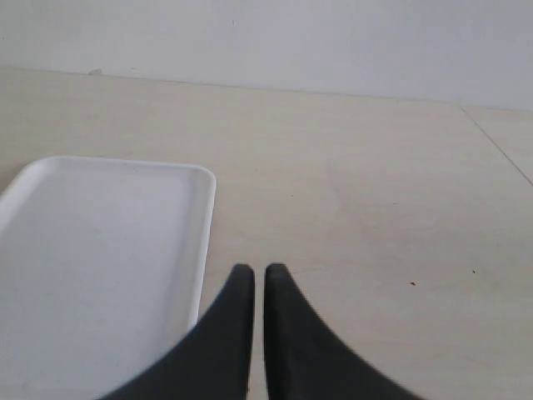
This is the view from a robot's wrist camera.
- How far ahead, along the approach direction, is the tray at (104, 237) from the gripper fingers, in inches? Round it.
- 8 in
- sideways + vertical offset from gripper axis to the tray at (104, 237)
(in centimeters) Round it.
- 13 cm left, then 10 cm down
